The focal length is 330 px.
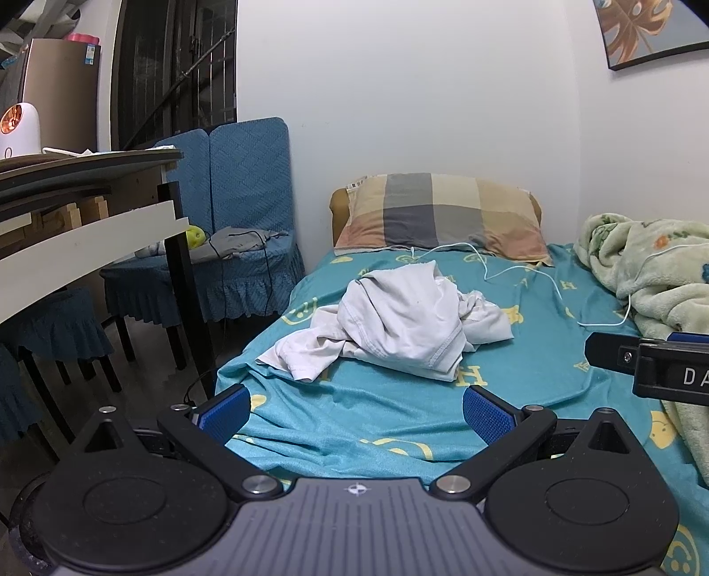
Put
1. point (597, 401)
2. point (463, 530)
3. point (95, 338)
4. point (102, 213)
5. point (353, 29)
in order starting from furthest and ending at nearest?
point (353, 29), point (95, 338), point (102, 213), point (597, 401), point (463, 530)

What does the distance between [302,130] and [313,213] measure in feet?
1.247

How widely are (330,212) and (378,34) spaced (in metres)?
0.849

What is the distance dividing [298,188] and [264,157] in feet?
0.689

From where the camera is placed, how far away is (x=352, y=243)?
1081 millimetres

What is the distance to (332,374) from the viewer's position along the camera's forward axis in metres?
0.441

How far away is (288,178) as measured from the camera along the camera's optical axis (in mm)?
1337

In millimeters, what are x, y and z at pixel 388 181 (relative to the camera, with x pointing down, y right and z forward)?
(-475, 118, 1167)

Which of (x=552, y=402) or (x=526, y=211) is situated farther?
(x=526, y=211)

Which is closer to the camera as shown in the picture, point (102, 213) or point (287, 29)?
point (102, 213)

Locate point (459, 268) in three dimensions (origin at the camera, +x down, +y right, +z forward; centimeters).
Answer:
(-10.6, 27.2, 84.5)

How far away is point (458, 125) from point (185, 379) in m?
1.486

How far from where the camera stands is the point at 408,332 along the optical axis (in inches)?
16.42

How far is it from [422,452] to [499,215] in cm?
99.9

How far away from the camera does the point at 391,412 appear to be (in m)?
0.368

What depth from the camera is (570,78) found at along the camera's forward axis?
3.235 feet

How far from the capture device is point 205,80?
124.2 centimetres

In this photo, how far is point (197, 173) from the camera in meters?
1.250

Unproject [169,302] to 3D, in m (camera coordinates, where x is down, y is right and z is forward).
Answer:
(-0.023, -0.663, 1.038)

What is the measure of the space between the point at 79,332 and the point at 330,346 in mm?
954

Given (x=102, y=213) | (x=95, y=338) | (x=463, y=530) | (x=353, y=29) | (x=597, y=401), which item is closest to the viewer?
(x=463, y=530)

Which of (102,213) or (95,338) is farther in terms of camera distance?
(95,338)

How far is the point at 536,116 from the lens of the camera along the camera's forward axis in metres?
1.104
